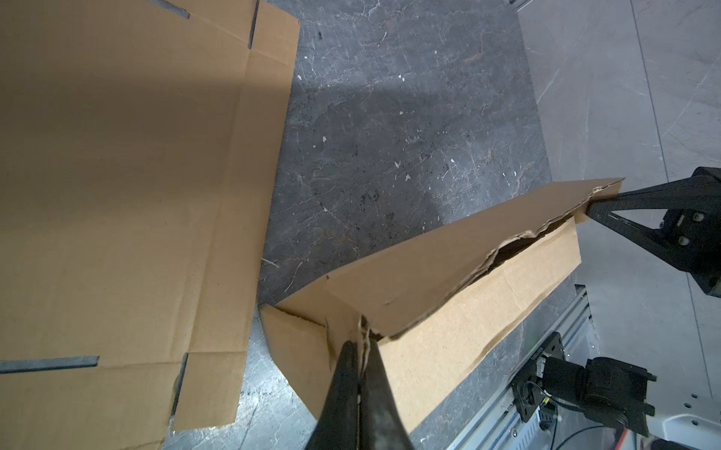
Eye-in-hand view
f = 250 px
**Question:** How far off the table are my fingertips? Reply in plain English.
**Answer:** To bring its tips level with the table, the hand must descend 6.9 inches.

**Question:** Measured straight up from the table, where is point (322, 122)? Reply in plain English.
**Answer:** Point (322, 122) is 0.0 inches above the table.

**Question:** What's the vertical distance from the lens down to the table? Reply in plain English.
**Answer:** The lens's height over the table is 10.2 inches.

